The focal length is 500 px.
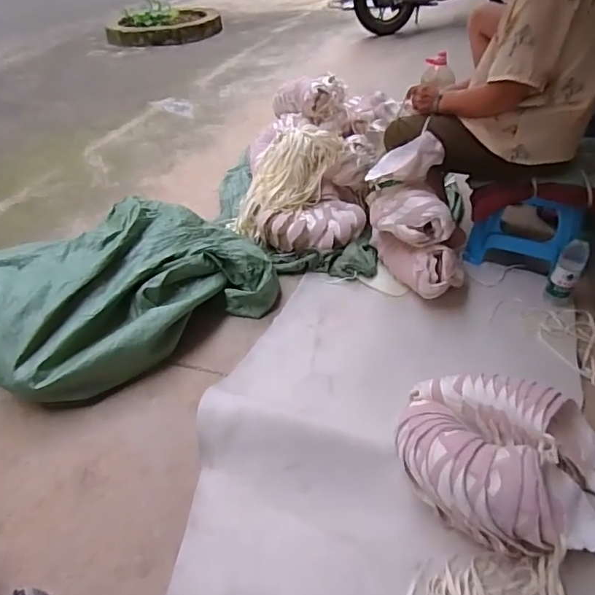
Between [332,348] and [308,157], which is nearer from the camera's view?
[332,348]

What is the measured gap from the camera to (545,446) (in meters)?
0.92

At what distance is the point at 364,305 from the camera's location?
4.857 feet

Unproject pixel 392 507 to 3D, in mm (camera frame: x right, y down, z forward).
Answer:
(179, 396, 939)

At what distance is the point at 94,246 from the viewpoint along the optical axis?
1.36 meters

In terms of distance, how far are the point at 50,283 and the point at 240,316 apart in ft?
1.68

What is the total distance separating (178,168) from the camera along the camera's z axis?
2.41m

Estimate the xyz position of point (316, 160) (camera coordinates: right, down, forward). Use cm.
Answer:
(6.0, -44.0, 161.9)

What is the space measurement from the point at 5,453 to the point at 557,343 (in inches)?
53.48

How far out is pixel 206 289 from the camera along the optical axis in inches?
55.14

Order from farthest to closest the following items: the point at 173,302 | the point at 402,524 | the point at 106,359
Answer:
1. the point at 173,302
2. the point at 106,359
3. the point at 402,524

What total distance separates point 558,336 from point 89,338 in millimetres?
1210

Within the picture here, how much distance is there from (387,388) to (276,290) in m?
0.46

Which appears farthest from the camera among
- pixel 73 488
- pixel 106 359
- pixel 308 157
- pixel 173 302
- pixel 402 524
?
pixel 308 157

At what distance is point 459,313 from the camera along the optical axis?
140.7 cm

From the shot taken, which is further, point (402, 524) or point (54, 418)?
point (54, 418)

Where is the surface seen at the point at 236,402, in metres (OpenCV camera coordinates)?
(-0.140, 0.238, 1.125)

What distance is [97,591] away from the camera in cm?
86.2

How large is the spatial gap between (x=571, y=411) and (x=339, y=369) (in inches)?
20.42

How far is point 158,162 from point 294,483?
191.1 cm

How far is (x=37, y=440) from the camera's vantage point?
1.11 metres

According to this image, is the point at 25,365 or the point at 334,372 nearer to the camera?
the point at 25,365

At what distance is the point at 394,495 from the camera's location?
0.95 m
